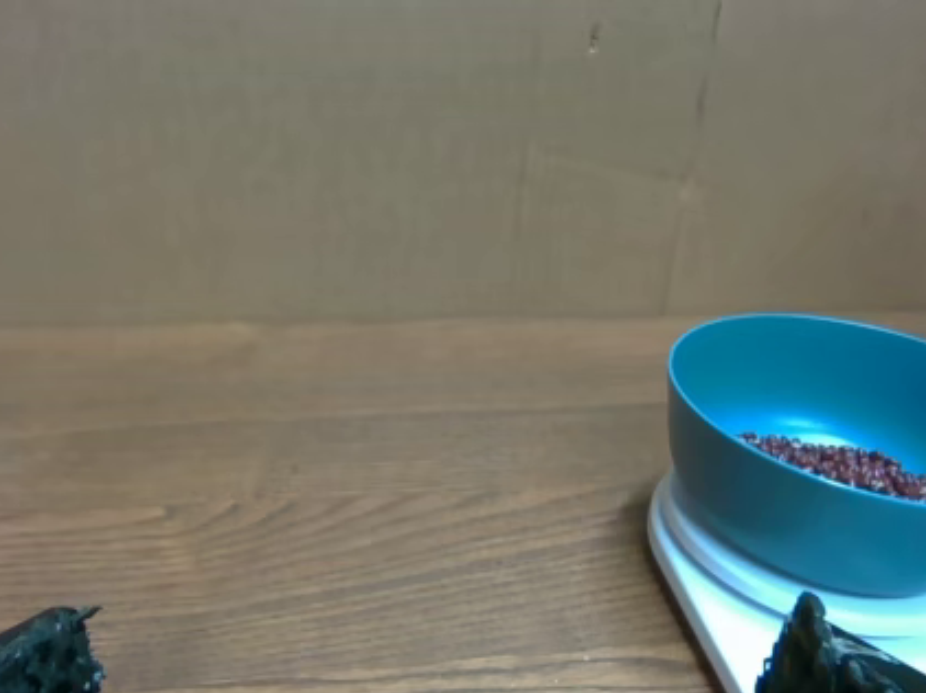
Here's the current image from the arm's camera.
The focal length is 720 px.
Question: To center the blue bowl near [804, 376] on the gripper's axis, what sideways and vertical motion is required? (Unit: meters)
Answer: 0.198 to the right; 0.089 down

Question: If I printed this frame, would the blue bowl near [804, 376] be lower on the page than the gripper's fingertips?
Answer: no

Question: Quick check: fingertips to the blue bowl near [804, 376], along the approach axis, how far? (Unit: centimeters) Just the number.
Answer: 28.6

